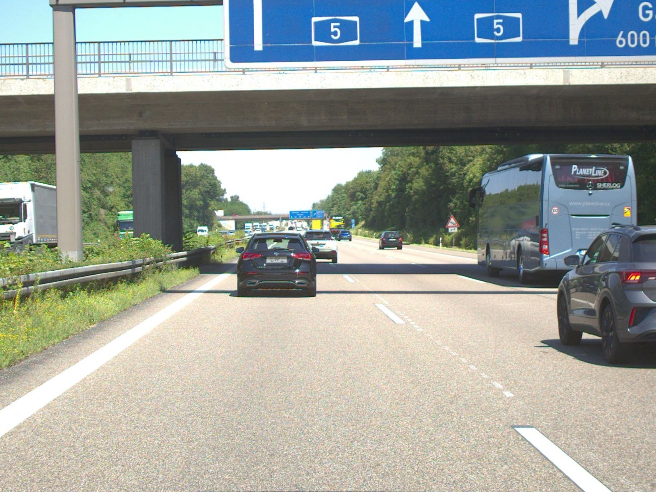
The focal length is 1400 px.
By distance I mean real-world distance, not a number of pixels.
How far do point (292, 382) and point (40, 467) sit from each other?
5091 millimetres

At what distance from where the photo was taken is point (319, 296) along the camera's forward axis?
29830 mm

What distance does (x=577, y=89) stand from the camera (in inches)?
1866

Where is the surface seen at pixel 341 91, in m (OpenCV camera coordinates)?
(0.45, -5.14, 46.90)

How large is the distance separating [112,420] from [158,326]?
406 inches

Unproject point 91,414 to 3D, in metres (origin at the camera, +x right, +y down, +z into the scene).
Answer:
(-1.93, 1.37, 11.43)

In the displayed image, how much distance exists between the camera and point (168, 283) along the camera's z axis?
32.5 metres

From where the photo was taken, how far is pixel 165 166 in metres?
48.5

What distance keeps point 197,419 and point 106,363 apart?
467cm

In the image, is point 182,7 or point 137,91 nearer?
point 182,7

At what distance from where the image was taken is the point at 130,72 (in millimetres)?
48497

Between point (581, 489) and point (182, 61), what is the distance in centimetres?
4154

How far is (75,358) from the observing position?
16275mm

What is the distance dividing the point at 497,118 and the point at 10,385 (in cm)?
3655

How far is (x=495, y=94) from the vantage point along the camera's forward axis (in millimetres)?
48178

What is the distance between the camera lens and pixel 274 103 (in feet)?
159

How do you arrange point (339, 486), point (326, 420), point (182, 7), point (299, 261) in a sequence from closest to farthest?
point (339, 486) → point (326, 420) → point (299, 261) → point (182, 7)

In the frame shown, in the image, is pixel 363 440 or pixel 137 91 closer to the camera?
pixel 363 440

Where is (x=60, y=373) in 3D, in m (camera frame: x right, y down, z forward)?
(-2.78, 1.32, 14.60)

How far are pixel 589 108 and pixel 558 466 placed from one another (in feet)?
133

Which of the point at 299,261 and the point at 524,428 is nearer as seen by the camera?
the point at 524,428

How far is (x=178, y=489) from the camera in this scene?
325 inches

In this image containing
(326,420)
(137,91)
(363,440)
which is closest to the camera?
(363,440)
